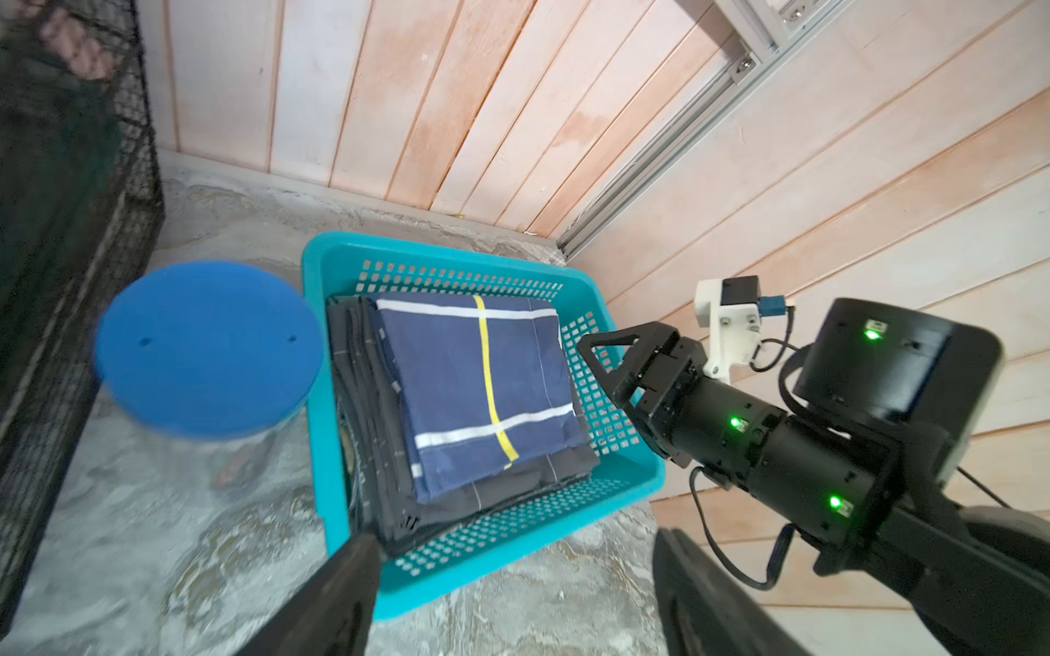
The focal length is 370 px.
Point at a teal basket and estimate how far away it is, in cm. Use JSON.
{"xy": [351, 265], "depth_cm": 31.6}
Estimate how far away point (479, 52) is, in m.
0.379
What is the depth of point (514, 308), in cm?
39.2
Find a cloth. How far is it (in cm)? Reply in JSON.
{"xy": [472, 351], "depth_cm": 34.5}
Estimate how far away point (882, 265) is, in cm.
39.3
